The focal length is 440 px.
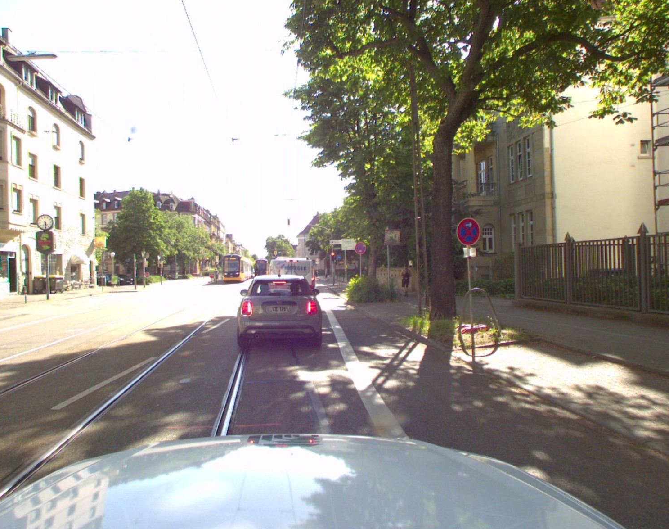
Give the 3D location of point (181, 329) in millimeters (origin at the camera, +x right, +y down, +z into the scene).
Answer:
(-4097, 1693, 11031)

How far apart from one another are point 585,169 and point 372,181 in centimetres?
1247

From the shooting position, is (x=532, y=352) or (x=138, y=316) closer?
(x=532, y=352)

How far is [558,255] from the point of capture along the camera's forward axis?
1379 centimetres

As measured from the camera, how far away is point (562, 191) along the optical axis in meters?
24.2

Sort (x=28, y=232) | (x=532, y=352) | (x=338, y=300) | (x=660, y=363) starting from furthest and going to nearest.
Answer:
1. (x=28, y=232)
2. (x=338, y=300)
3. (x=532, y=352)
4. (x=660, y=363)

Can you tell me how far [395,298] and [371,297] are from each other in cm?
108

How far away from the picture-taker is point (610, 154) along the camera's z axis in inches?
970

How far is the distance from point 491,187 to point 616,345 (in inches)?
911

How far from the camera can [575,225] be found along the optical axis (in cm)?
2431

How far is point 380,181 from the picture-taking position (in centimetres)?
1888

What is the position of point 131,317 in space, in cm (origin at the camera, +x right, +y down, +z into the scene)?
(-713, 184, 1436)

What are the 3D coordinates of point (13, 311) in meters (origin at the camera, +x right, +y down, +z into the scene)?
(-14.84, 2.13, 18.26)

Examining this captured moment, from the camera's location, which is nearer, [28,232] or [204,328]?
[204,328]

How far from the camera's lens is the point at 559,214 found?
2421cm

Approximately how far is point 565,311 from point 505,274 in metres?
12.2

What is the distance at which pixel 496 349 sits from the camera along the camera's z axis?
29.1 ft

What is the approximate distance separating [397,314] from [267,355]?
782 cm

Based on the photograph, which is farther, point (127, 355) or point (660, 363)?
point (127, 355)

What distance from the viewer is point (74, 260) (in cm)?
3604

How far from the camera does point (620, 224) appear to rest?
24.7 m

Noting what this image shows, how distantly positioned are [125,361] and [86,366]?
64 centimetres

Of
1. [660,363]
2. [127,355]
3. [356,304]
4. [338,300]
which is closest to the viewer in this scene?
[660,363]
